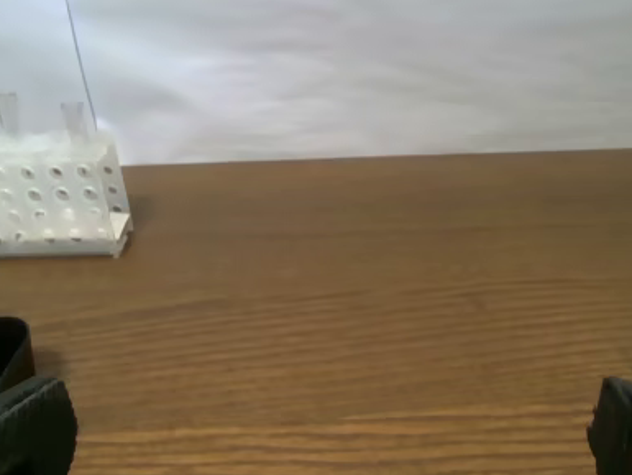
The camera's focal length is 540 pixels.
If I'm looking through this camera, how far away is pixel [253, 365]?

34.7 cm

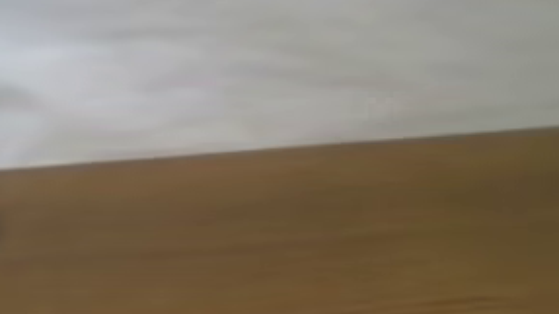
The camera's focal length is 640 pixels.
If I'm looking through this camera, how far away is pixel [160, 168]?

61.7 cm

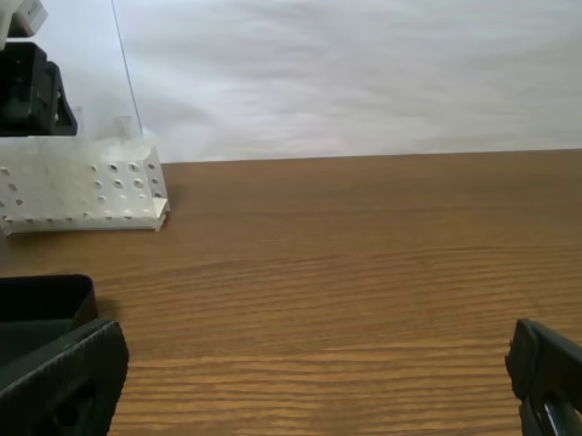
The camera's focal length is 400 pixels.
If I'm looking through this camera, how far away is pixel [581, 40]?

53.9 cm

